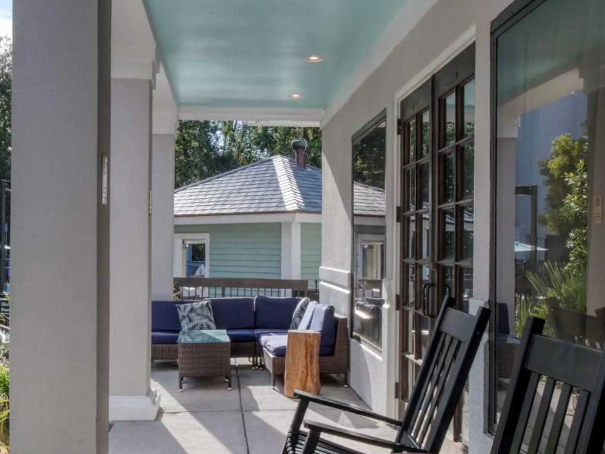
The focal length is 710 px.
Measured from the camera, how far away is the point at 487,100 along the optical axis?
11.4ft

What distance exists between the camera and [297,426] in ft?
10.4

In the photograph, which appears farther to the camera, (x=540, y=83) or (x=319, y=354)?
(x=319, y=354)

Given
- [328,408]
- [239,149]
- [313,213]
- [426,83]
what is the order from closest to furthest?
[426,83], [328,408], [313,213], [239,149]

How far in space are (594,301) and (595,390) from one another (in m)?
0.81

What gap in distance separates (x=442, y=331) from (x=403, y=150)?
7.67 ft

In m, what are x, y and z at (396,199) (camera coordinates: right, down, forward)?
(0.69, -0.20, 5.33)

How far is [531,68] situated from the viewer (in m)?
3.03

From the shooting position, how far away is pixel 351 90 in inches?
271

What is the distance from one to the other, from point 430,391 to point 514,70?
1.44 m

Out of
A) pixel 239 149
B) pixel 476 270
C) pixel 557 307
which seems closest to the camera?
pixel 557 307

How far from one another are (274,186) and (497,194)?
9179mm

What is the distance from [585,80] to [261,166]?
36.5 ft

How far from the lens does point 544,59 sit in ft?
9.57

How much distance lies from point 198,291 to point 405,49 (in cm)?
765

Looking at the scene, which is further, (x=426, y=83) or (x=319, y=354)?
(x=319, y=354)

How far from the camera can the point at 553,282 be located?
9.10 feet

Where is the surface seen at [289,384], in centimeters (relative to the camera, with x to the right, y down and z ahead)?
(-12, 141, 638)

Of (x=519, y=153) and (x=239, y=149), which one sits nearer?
(x=519, y=153)

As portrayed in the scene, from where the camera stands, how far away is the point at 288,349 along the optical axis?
6386 millimetres

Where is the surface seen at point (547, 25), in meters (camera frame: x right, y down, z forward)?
(0.97, -0.80, 2.91)

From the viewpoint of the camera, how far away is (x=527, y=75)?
3073 millimetres

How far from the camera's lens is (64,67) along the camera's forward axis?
3077mm
